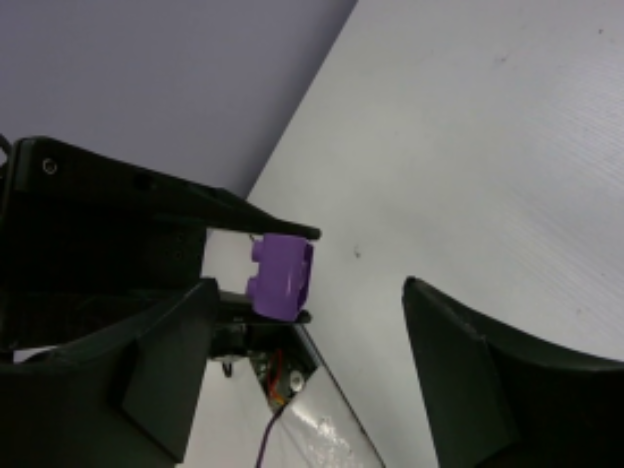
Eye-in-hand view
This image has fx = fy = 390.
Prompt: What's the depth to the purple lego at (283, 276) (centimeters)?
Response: 14.8 cm

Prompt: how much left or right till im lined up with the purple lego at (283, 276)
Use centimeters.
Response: left 1.0 cm

